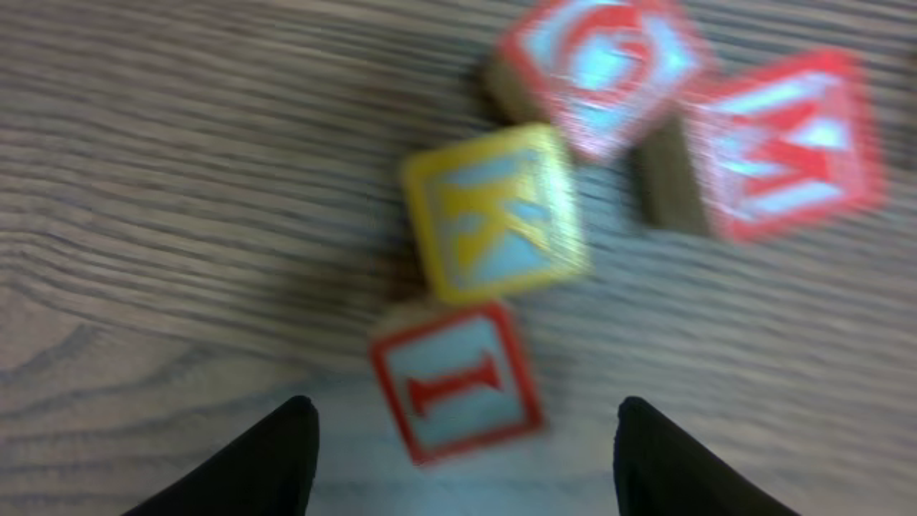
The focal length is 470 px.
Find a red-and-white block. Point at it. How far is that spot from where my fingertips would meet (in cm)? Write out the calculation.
Where the fingertips would meet: pixel (455, 423), depth ≈ 9.5 cm
Red-and-white block: pixel (450, 360), depth ≈ 9.4 cm
Forward = object depth - fingertip depth = 9.4 - 9.5 = -0.1 cm
Right of the fingertips ≈ -0.1 cm
Down from the fingertips ≈ -1.3 cm
Total distance = sqrt(forward^2 + right^2 + down^2) = sqrt((-0.1)^2 + (-0.1)^2 + (-1.3)^2) = 1.3 cm
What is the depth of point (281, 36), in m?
0.116
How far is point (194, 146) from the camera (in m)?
0.119
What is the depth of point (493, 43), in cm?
11.5
